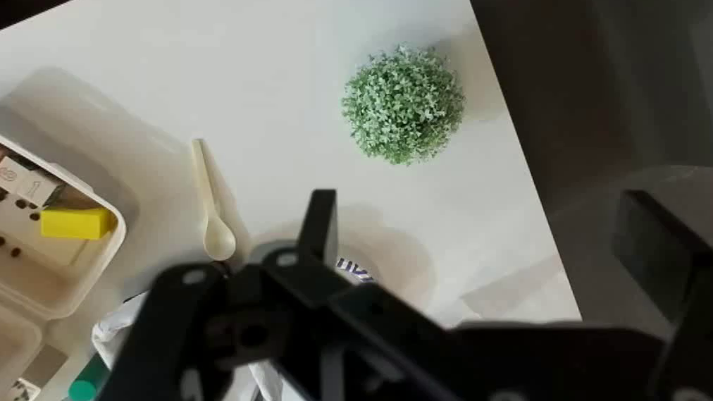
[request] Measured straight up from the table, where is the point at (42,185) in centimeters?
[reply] 3.4cm
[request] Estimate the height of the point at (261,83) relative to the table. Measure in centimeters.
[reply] 0.0cm
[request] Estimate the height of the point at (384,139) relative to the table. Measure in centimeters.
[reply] 10.7cm
